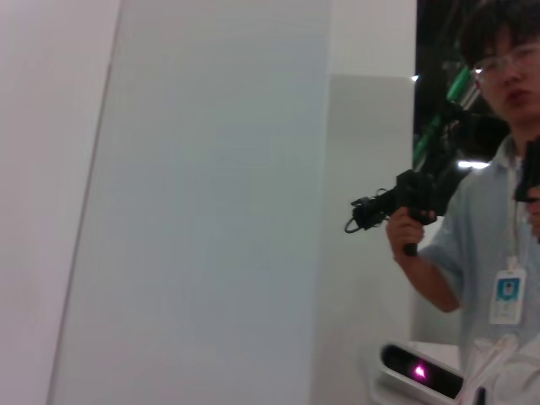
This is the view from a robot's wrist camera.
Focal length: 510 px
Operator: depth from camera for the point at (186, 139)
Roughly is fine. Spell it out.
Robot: Eighty-nine centimetres
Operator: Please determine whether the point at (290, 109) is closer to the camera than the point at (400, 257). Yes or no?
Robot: Yes
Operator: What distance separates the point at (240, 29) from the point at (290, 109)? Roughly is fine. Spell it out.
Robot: Eighteen centimetres
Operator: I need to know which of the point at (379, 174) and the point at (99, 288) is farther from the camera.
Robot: The point at (379, 174)
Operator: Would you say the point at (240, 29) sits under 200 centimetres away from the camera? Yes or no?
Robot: Yes
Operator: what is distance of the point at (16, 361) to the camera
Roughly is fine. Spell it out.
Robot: Seventy centimetres
